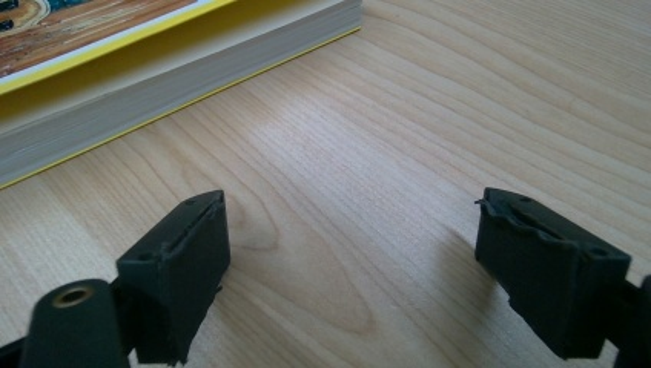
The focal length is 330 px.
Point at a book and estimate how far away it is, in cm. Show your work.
Pixel: (80, 98)
Edges: (148, 21), (185, 105)
Span in pixels = √((185 - 148)² + (105 - 21)²) = 92 px
Physical span ≈ 3.3 cm
Depth = focal length × physical span / span in pixels = 330 × 3.3 / 92 = 11.8 cm
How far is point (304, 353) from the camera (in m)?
0.091
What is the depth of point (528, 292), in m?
0.071
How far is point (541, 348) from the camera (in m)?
0.091
